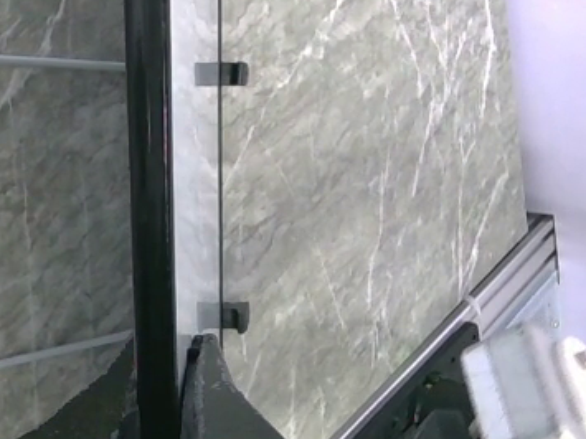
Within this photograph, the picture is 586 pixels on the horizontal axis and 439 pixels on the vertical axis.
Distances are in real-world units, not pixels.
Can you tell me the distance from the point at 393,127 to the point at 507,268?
0.26m

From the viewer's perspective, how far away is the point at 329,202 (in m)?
0.49

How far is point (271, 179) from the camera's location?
0.44 meters

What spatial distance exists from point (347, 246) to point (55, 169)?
0.830 ft

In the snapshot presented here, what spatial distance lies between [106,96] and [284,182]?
0.15 metres

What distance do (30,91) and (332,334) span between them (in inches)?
11.76

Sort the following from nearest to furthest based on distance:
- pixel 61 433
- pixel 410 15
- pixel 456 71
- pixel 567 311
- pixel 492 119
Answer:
pixel 61 433
pixel 410 15
pixel 456 71
pixel 492 119
pixel 567 311

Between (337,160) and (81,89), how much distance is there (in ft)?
0.71

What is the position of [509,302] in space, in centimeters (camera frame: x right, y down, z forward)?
(23.1, 9.1, 72.9)

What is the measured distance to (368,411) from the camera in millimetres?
562

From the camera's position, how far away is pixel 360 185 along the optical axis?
51.5 centimetres

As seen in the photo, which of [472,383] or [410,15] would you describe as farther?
[410,15]

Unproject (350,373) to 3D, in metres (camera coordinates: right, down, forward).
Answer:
(0.047, 0.127, 0.535)

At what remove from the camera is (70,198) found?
0.33 m

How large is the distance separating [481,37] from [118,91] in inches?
15.34

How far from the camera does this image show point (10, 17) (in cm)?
30.0

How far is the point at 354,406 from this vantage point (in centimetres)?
54.5

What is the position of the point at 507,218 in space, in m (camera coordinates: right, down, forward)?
(0.219, 0.001, 0.706)

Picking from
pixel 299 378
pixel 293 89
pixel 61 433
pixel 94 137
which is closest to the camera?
pixel 61 433

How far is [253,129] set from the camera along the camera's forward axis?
1.395 feet

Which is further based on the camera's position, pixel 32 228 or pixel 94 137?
pixel 94 137

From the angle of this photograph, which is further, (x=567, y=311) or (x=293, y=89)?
(x=567, y=311)

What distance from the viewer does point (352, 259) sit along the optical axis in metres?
0.52
